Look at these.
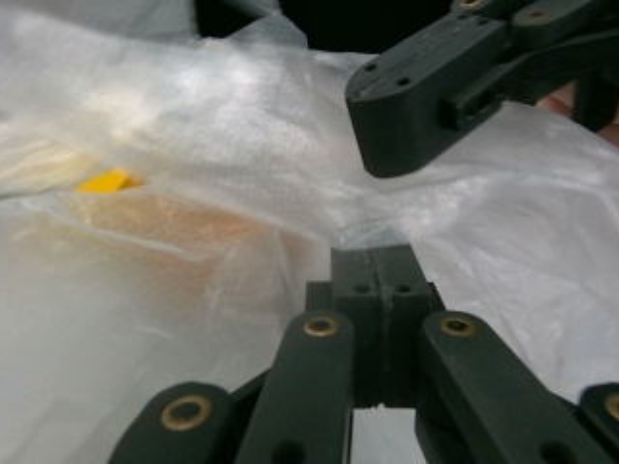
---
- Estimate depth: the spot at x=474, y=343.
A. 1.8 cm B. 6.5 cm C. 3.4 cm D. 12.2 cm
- B
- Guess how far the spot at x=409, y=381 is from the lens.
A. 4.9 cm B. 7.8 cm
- B
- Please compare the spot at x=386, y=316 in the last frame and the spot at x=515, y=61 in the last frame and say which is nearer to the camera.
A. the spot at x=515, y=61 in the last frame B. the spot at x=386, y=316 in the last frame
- B
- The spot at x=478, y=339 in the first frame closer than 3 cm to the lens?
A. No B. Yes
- A
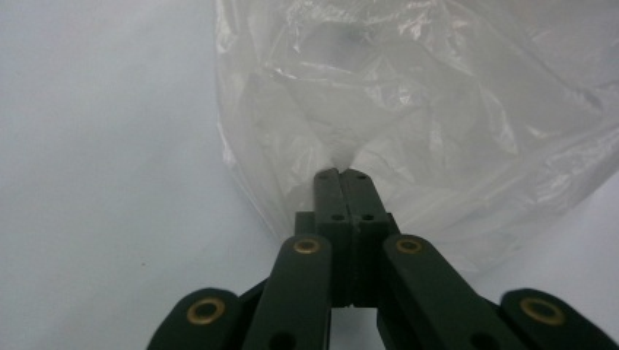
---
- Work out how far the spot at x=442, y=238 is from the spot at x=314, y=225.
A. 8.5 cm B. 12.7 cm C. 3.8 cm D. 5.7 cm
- A
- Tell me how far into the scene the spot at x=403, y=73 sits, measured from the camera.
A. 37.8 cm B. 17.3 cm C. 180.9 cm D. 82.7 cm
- B
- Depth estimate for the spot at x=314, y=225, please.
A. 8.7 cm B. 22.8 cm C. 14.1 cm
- A
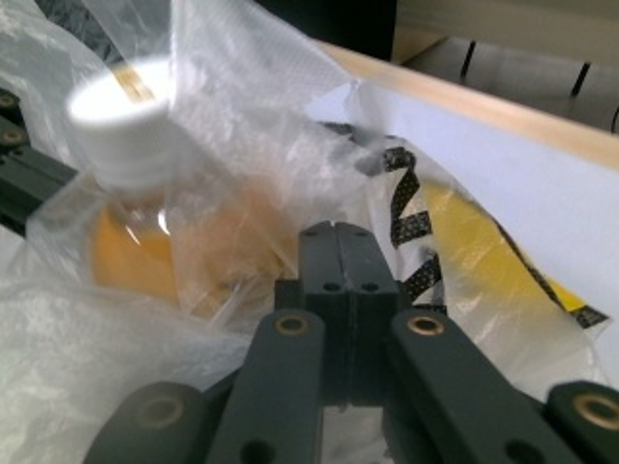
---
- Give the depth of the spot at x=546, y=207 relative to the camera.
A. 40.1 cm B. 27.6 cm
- B
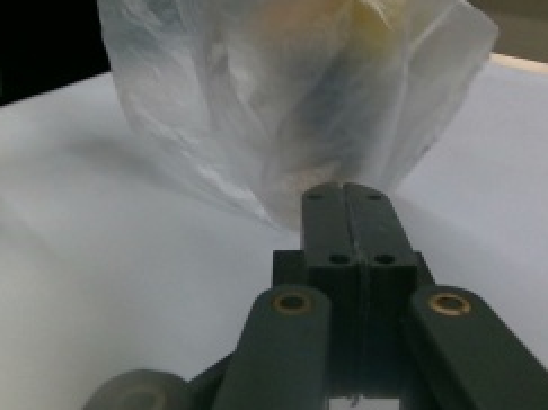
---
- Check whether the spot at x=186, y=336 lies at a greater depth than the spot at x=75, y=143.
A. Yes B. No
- B
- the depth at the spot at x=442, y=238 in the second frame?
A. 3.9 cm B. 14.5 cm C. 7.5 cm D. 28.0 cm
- B
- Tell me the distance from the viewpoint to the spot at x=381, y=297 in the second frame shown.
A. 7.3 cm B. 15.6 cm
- A
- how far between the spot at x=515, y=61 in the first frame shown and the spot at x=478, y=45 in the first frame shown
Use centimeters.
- 1.1 cm
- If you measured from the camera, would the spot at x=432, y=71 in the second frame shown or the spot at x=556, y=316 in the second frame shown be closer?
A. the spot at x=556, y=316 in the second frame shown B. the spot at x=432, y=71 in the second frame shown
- A
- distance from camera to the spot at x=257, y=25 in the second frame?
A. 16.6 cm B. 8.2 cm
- A
